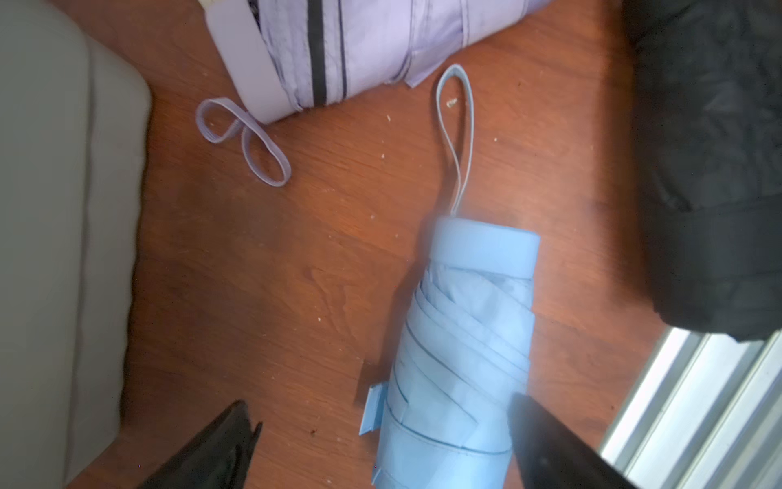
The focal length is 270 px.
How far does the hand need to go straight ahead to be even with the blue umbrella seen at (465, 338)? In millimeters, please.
36 millimeters along the approach axis.
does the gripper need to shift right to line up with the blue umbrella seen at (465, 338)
yes
